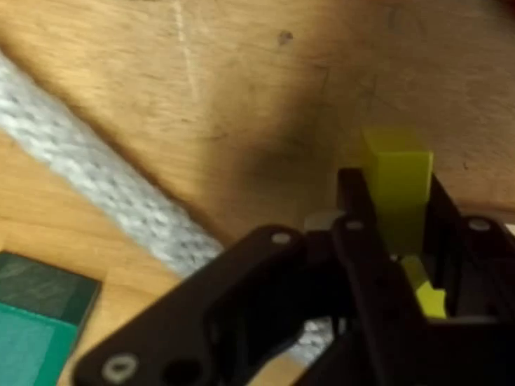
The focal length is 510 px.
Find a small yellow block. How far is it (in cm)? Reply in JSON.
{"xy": [401, 189], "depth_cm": 14.5}
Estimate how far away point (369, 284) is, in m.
0.096
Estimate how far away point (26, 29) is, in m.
0.161
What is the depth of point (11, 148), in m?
0.174
